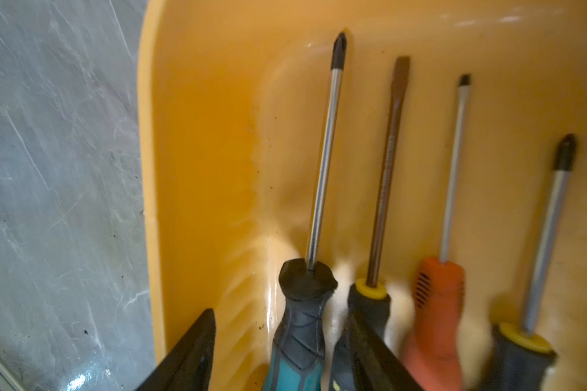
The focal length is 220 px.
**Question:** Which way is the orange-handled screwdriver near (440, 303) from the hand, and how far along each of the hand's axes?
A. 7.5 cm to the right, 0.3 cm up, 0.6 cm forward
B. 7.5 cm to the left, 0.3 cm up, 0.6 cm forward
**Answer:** A

